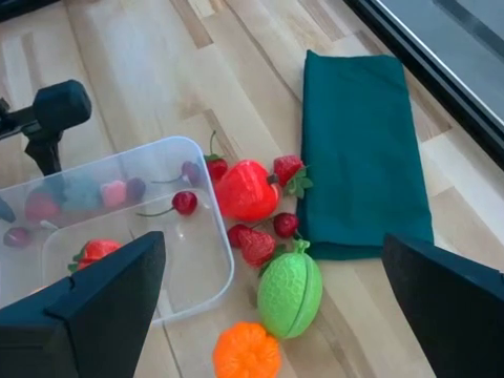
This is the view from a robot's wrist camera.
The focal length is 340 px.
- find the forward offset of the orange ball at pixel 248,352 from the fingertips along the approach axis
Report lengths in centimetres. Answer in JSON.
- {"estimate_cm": 9.9}
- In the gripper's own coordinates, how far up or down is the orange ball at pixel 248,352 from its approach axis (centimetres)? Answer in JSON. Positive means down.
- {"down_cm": 14.8}
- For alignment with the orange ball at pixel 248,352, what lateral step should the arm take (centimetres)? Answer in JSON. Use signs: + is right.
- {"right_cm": -1.4}
